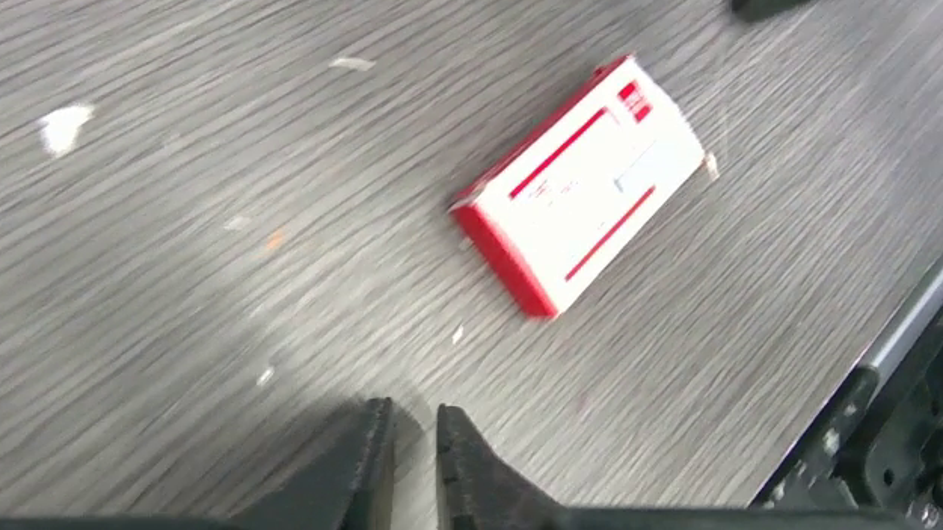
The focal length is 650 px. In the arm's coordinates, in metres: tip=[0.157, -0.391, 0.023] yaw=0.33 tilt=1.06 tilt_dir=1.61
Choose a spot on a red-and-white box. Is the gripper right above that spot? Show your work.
Red-and-white box: at (554, 209)
Spot straight below the gripper: (398, 419)
Offset right in the image: about 0.034 m
Offset up in the image: about 0.052 m
Image right, in the arm's axes = (cos(yaw), sin(yaw)) = (cos(0.33), sin(0.33)) = (0.946, 0.324)
Image up, in the arm's axes = (-sin(yaw), cos(yaw)) = (-0.324, 0.946)
Move = offset right * image right + offset up * image up = 0.034 * (0.946, 0.324) + 0.052 * (-0.324, 0.946) = (0.015, 0.060) m
Goal = tip + move = (0.157, -0.391) + (0.015, 0.060) = (0.172, -0.331) m
Distance to move = sqrt(0.015^2 + 0.060^2) = 0.062 m
Lined up (within 0.02 m)? 0.062 >= 0.02, so no
